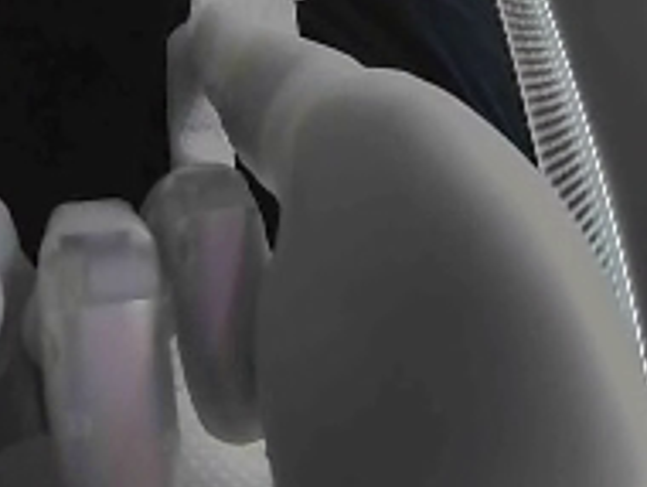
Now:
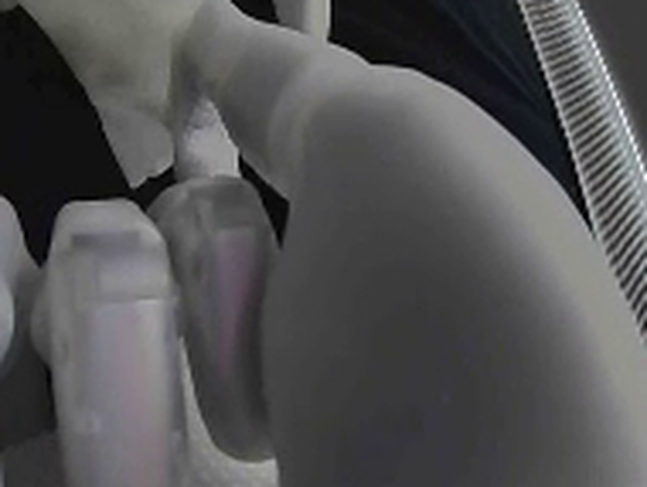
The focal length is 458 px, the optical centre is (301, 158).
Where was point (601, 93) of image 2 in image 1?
[585, 168]
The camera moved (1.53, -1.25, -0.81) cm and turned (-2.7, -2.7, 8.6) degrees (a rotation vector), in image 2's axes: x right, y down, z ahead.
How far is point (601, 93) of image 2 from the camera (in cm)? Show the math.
Match in image 1: (585, 168)
Lens distortion: too large to triangulate
Depth ≈ 135.1 cm
